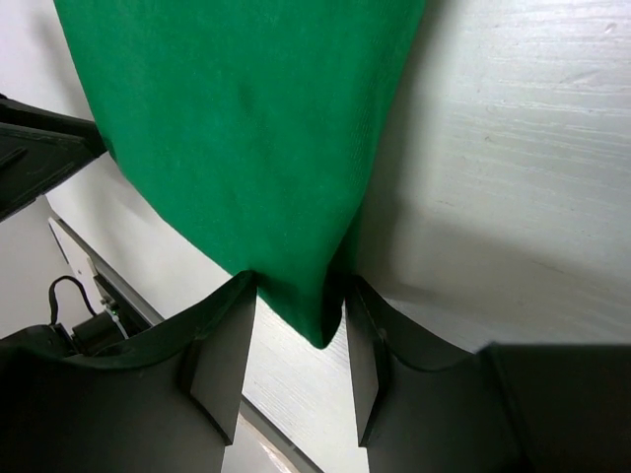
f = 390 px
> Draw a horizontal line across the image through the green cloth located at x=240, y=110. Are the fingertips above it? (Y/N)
N
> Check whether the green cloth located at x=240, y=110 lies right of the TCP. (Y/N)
N
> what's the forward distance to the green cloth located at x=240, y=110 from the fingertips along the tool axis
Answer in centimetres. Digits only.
3.6
